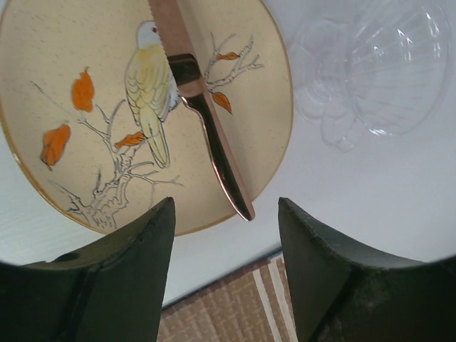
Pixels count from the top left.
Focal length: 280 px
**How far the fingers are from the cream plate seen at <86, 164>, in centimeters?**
Approx. 11.1 cm.

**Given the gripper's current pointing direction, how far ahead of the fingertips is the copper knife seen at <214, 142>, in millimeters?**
Approx. 65 mm.

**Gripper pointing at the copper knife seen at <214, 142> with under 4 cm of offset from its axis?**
Yep.

